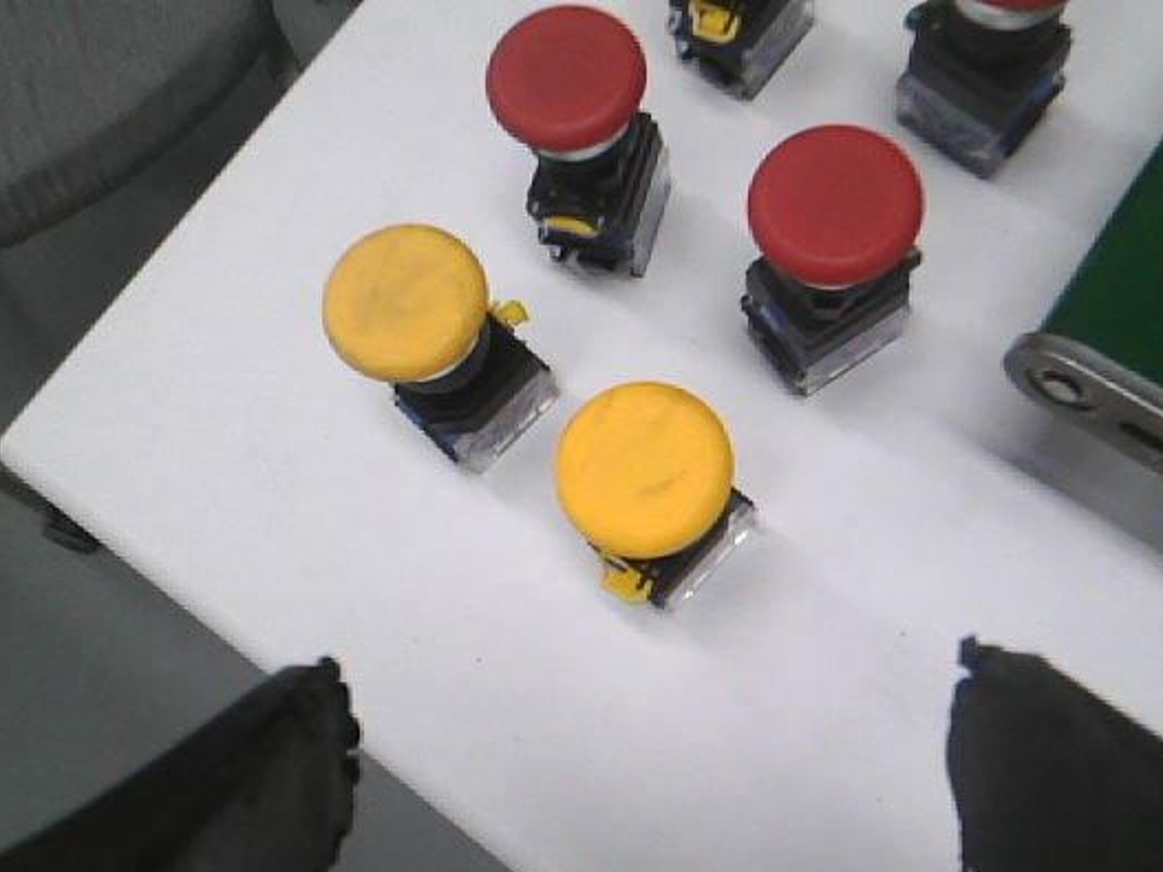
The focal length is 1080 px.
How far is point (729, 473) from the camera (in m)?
0.227
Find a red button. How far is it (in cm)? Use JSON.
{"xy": [566, 78], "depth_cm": 25.2}
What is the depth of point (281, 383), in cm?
32.2
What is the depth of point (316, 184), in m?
0.339
